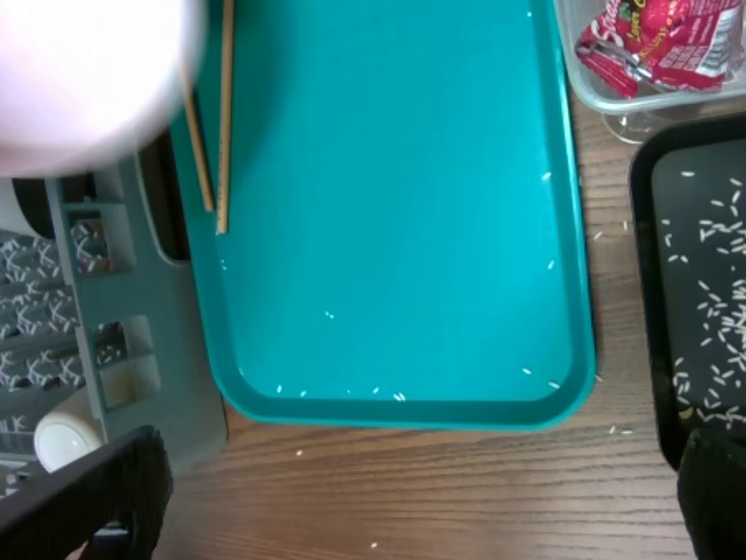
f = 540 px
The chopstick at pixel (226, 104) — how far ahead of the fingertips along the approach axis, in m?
About 0.345m.

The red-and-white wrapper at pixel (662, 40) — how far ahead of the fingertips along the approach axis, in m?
About 0.161m.

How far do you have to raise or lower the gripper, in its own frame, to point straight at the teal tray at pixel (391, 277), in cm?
Down by 9.4cm.

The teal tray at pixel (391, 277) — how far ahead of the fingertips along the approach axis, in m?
About 0.263m.

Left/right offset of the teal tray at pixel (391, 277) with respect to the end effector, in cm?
Left by 2.3cm.

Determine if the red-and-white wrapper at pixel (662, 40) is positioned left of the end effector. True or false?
False.

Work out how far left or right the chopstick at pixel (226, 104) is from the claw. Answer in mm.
Left by 151mm.

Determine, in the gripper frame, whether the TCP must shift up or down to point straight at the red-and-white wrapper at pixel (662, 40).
Up.

